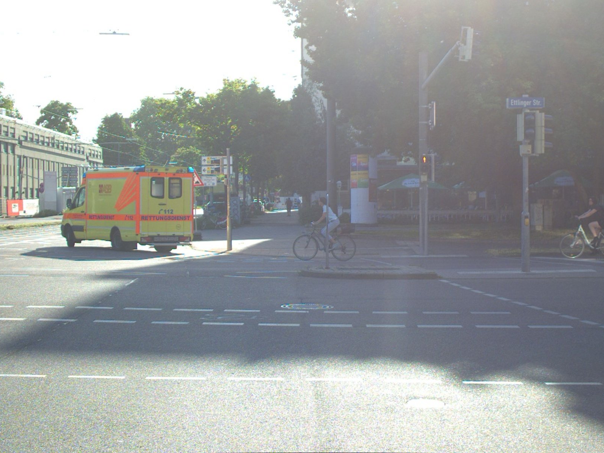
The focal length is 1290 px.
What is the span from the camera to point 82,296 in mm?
19938

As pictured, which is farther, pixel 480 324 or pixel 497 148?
pixel 497 148

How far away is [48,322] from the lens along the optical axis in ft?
53.0

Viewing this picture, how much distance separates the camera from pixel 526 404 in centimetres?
1027

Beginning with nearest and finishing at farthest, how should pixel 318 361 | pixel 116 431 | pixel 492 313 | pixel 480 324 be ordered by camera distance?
pixel 116 431, pixel 318 361, pixel 480 324, pixel 492 313

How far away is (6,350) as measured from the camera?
1348 cm

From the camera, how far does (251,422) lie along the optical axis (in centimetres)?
940

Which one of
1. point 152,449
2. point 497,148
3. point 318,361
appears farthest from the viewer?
point 497,148

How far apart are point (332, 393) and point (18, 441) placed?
3.20 meters

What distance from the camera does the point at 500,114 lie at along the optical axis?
44.0 meters

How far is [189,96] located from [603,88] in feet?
131

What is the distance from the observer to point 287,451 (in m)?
8.21

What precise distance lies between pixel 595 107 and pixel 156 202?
60.4 feet

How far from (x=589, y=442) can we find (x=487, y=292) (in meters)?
12.9

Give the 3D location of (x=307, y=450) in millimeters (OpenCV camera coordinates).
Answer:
(32, 1448, 8425)

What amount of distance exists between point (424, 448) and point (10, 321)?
899 centimetres

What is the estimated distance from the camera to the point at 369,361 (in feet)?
42.7

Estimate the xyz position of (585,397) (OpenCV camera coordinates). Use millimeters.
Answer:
(2381, 1427, 10842)

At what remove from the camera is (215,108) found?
251ft

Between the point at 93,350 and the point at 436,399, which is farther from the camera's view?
the point at 93,350

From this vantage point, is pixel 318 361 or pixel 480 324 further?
pixel 480 324

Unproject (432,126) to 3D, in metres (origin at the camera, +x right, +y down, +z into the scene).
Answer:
(4.11, -3.11, 40.62)

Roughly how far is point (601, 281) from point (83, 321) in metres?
10.7
